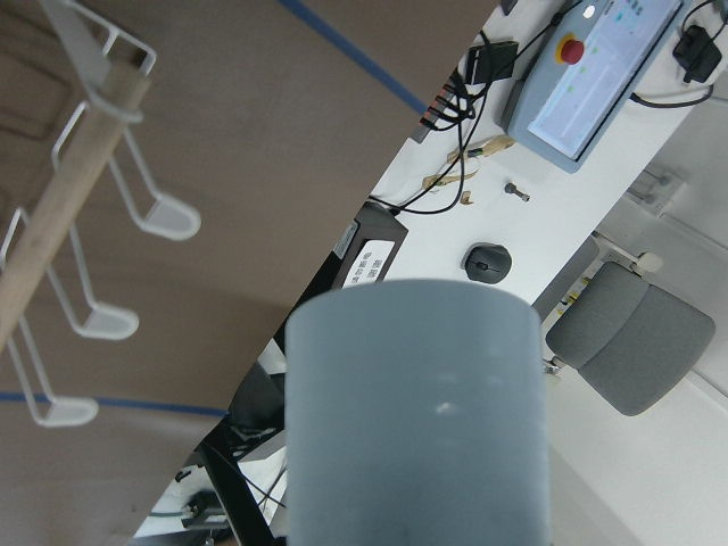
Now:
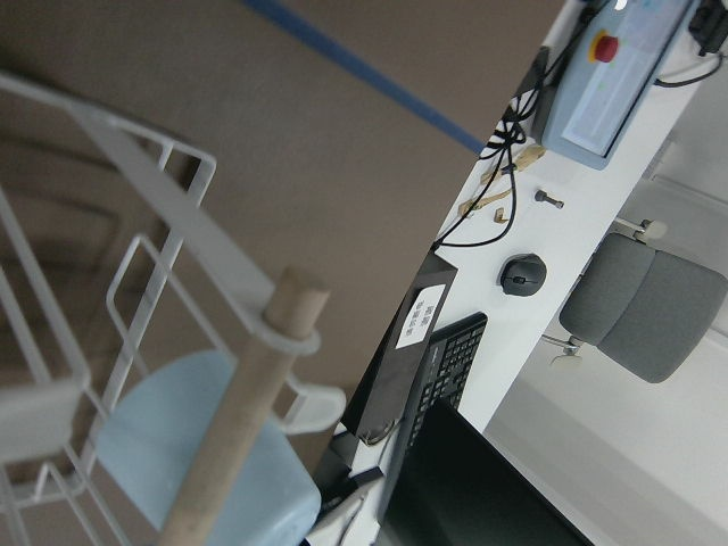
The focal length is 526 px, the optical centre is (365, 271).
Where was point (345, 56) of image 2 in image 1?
out of view
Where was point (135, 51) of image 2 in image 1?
out of view
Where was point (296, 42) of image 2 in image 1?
out of view
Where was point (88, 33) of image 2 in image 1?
out of view
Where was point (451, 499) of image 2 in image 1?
hidden
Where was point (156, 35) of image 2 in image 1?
out of view
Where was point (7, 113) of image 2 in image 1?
out of view
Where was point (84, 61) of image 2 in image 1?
out of view
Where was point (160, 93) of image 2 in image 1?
out of view
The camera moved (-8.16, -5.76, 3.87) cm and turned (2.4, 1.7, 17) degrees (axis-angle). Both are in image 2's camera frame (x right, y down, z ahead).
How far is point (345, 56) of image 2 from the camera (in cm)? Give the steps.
Same point in image 1: out of view, so can't triangulate
Depth by eye ≈ 33.7 cm
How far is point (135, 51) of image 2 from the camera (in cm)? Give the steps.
Same point in image 1: out of view, so can't triangulate
Depth by eye ≈ 25.2 cm
